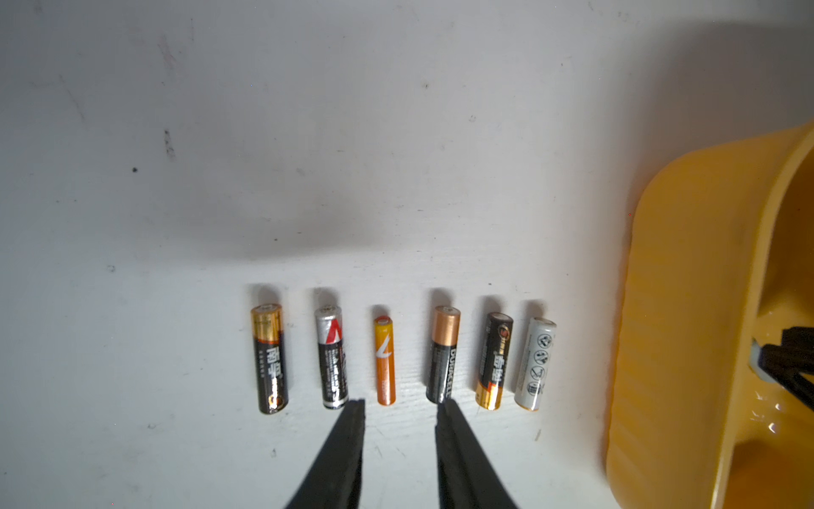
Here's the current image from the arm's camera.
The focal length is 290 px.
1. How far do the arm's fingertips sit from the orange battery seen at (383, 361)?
55 millimeters
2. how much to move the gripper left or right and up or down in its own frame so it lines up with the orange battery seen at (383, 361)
10 millimeters to the left / 28 millimeters down
